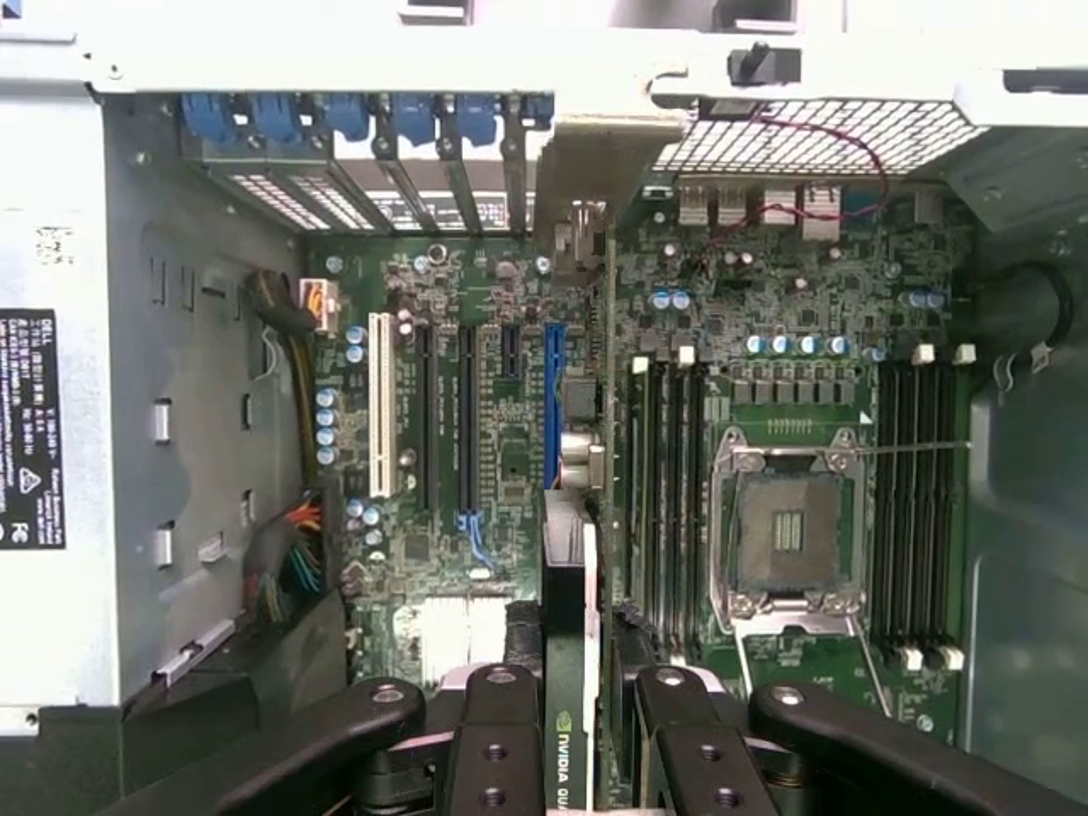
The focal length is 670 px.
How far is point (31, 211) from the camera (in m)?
0.174
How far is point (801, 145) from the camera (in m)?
0.247
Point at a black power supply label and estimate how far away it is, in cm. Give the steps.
Position in the image: (31, 471)
Endpoints: (33, 310), (33, 548)
Size in the image = 548 - 310 = 238 px
Physical size ≈ 6.4 cm
Distance from the camera = focal length × physical size / size in the image = 670 × 6.4 / 238 = 18.0 cm
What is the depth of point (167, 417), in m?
0.207
